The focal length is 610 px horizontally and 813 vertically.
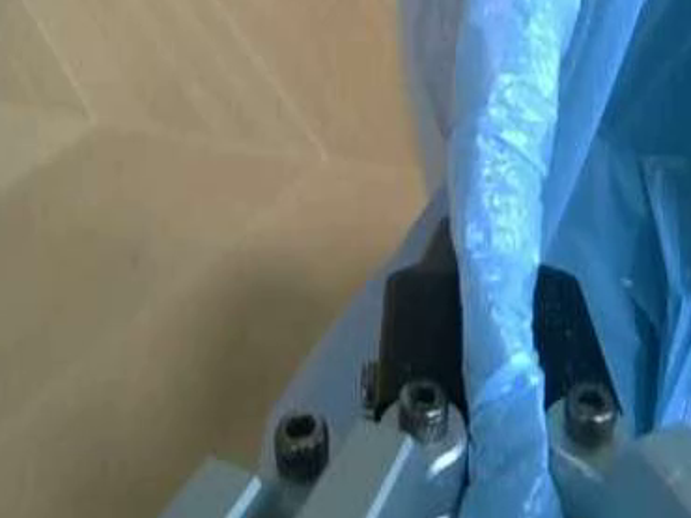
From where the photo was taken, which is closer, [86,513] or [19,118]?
[86,513]

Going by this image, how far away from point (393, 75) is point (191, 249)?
0.730 ft

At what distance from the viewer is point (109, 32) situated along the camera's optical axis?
1.905ft

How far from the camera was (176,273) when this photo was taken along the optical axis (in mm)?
496

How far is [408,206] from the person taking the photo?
0.53 m

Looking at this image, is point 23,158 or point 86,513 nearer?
point 86,513

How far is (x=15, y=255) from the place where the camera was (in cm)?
49.7

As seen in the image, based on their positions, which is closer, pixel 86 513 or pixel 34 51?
pixel 86 513

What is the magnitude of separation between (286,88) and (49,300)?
236 millimetres

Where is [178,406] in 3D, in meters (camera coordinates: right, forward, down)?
(-0.120, 0.458, 0.081)

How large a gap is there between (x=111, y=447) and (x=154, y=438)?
0.03 metres

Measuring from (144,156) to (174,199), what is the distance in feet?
0.14

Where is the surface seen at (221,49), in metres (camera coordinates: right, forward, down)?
(-0.114, 0.581, -0.147)

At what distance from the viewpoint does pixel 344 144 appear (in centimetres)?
54.9

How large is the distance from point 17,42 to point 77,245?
173 mm

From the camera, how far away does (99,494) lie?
43.5 cm

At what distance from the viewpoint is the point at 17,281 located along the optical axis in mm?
489

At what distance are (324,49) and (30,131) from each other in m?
0.26

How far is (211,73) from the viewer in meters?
0.57

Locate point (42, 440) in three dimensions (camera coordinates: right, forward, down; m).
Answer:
(-0.209, 0.447, 0.095)

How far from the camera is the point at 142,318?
18.99 inches
